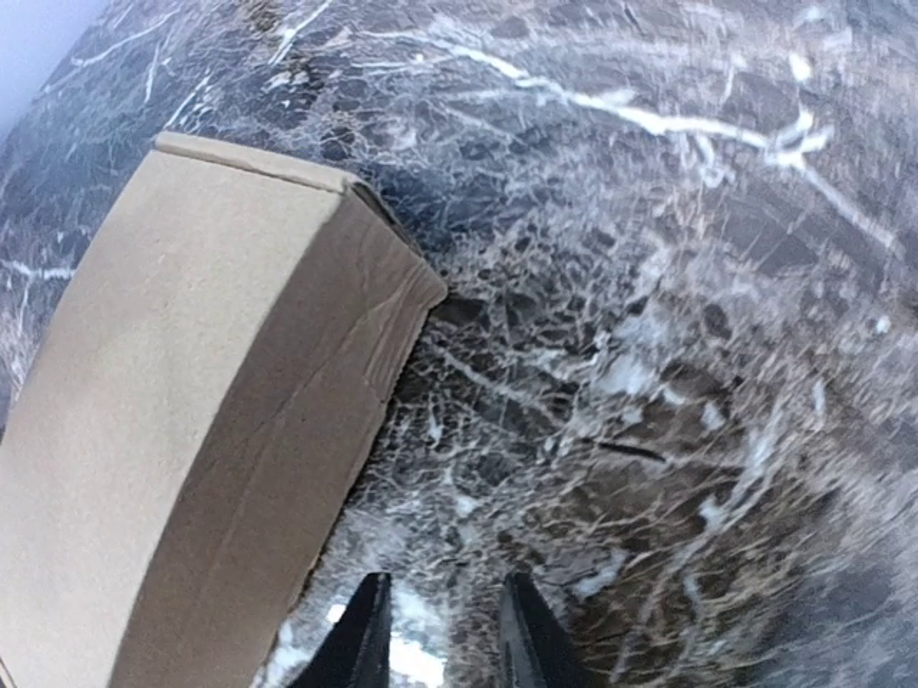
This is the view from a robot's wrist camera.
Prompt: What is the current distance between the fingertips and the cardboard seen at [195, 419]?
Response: about 6.2 centimeters

